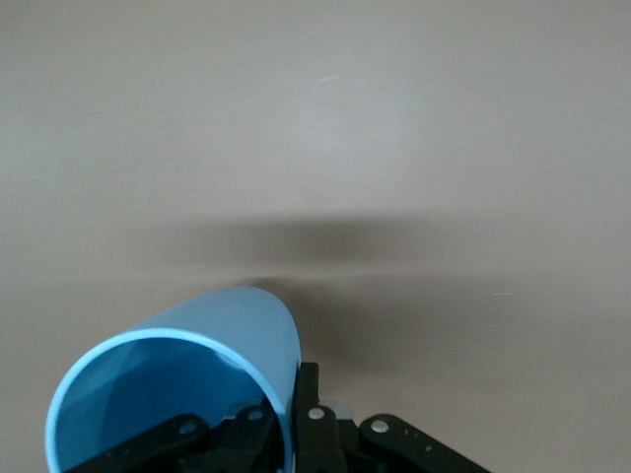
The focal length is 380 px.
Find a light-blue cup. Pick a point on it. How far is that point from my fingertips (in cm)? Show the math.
Where the fingertips would meet: pixel (294, 385), depth ≈ 16.4 cm
Light-blue cup: pixel (215, 360), depth ≈ 21.8 cm
Ahead = object depth - fingertip depth = 21.8 - 16.4 = 5.4 cm
Right of the fingertips ≈ -4.9 cm
Down from the fingertips ≈ 0.6 cm
Total distance = √(ahead² + right² + down²) = √(5.4² + (-4.9)² + 0.6²) = 7.3 cm
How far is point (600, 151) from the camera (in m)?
0.231
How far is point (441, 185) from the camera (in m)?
0.237
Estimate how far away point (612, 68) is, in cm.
22.3
